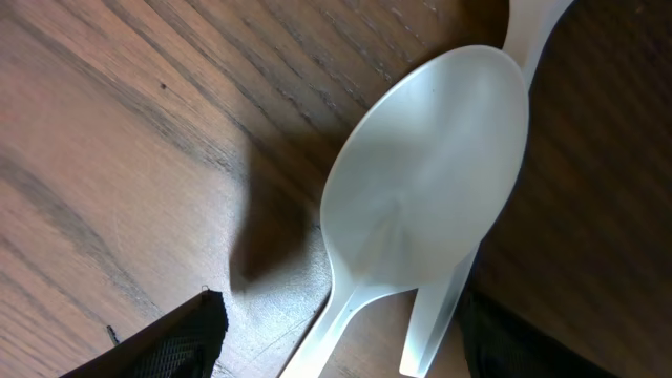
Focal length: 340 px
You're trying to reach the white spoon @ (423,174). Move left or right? right
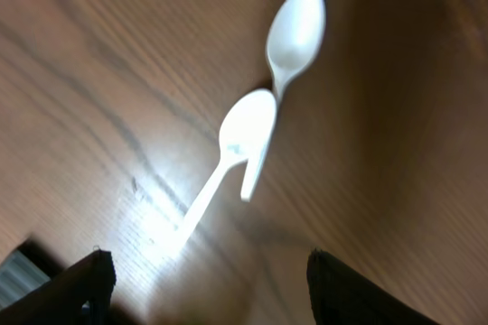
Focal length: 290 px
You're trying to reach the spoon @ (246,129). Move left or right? right
